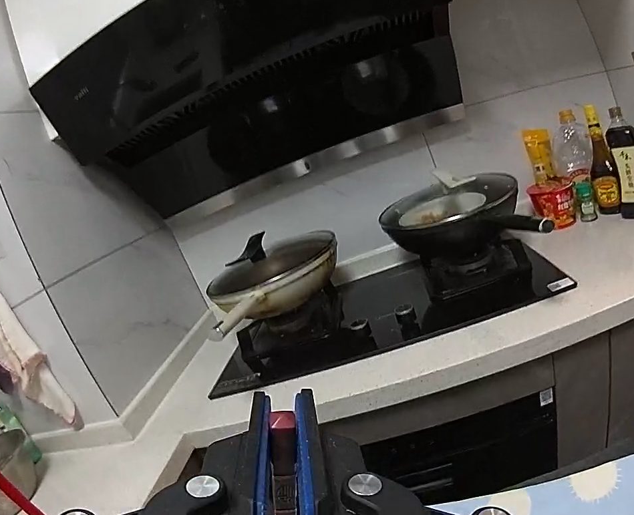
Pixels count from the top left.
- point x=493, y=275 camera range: 80.0 centimetres
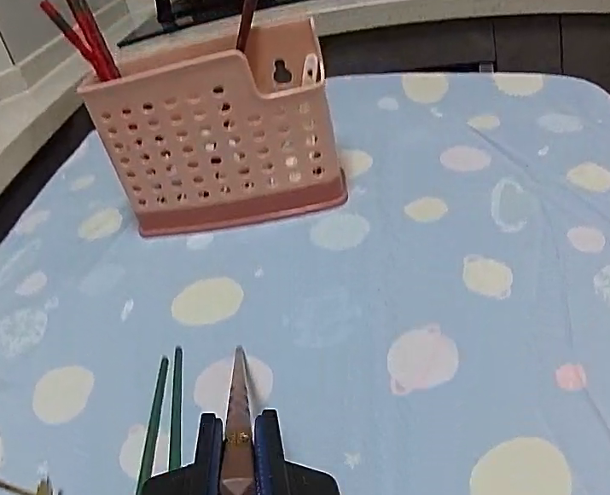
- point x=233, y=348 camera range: 32.7 centimetres
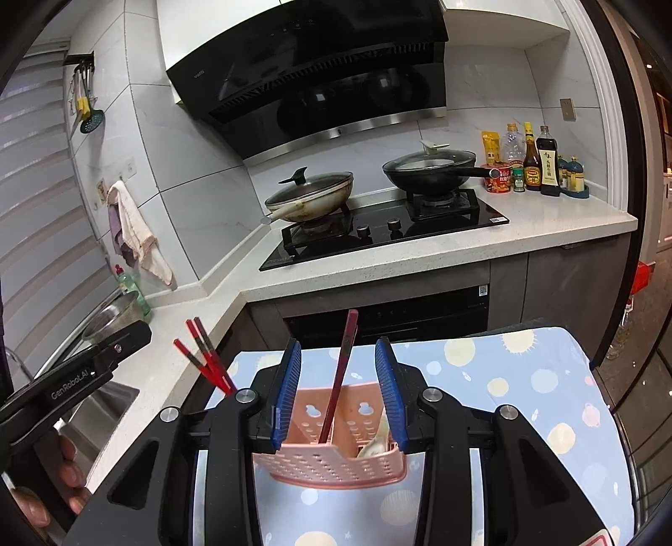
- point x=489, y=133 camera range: 82.9 centimetres
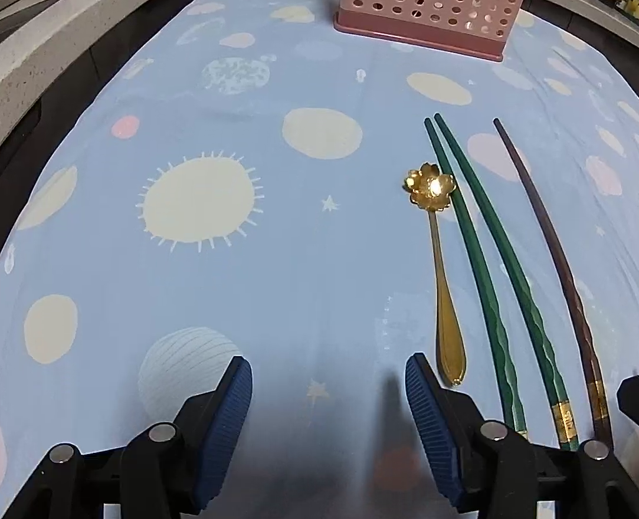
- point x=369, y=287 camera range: 16.0 centimetres
